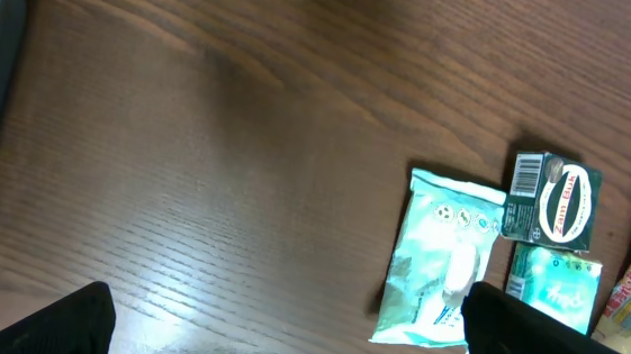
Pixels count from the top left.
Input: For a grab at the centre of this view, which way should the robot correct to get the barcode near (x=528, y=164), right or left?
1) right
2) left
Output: 1
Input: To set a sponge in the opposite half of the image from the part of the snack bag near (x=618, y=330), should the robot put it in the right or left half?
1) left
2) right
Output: 1
